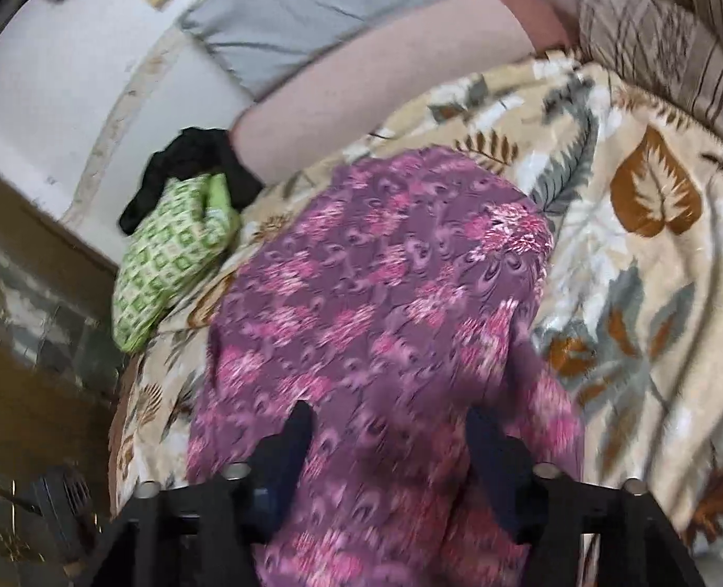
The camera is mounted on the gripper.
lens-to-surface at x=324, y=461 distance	0.254 m
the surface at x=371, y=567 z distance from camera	0.176 m
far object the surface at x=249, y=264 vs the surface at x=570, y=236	the surface at x=249, y=264
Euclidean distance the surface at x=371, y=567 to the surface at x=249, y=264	0.414 m
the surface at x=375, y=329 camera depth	0.308 m
